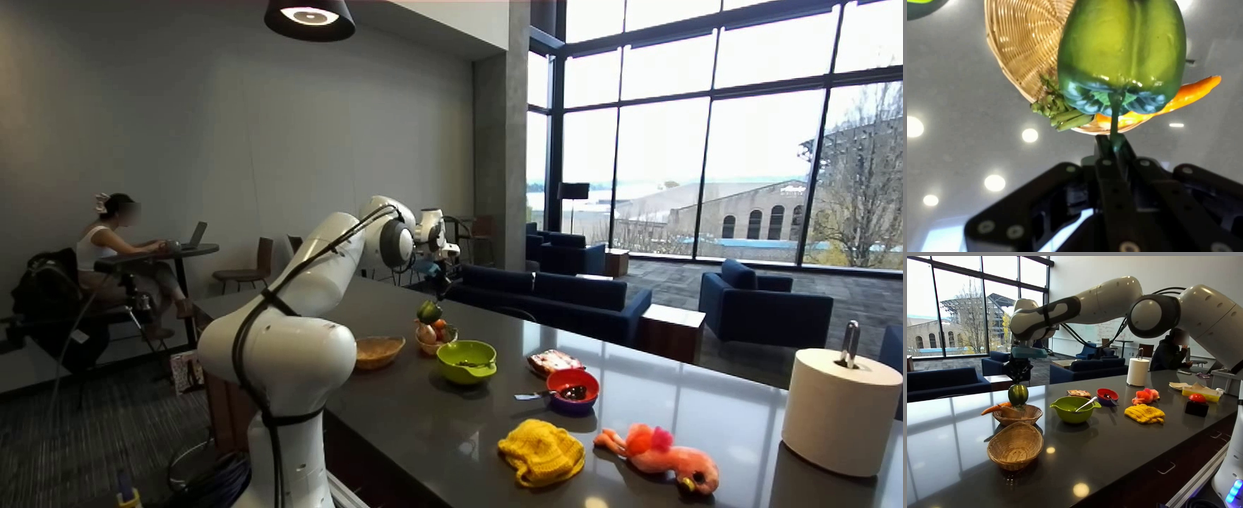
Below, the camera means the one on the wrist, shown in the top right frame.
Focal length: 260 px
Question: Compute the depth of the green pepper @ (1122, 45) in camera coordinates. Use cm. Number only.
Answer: 14.0

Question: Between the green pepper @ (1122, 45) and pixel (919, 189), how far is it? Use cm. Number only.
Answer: 42.6

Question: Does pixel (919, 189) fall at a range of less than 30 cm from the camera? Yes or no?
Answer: no

